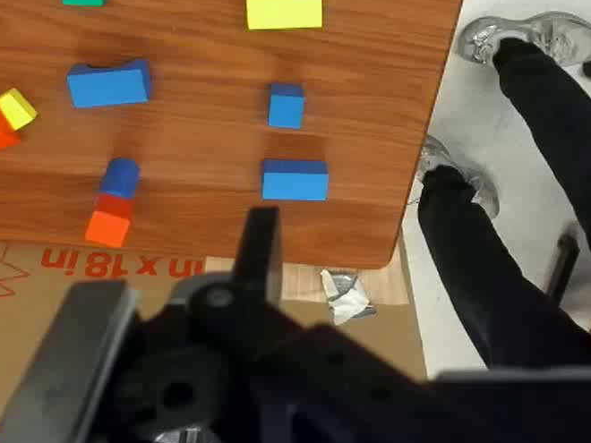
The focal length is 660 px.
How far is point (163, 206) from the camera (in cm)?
62.2
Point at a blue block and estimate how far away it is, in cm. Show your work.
Location: (296, 179)
Endpoints: (262, 179), (328, 179)
Span in the image = 328 - 262 = 66 px
Real span ~ 5.9 cm
Depth = focal length * real span / span in the image = 660 * 5.9 / 66 = 59.0 cm
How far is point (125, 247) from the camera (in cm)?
63.9
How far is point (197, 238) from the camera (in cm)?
64.2
